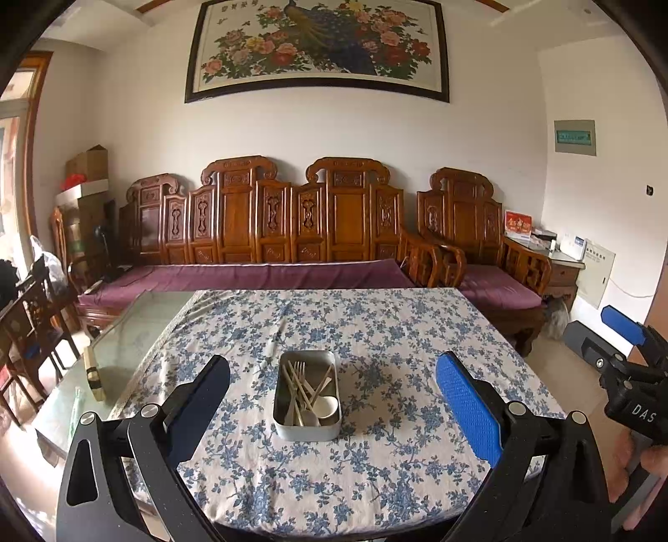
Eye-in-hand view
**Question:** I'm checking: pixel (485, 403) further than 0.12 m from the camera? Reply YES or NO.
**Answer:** NO.

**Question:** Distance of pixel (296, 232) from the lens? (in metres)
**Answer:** 1.55 m.

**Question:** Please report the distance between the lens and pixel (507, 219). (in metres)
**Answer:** 1.58 m.

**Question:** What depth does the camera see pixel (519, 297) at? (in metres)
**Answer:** 1.14 m.

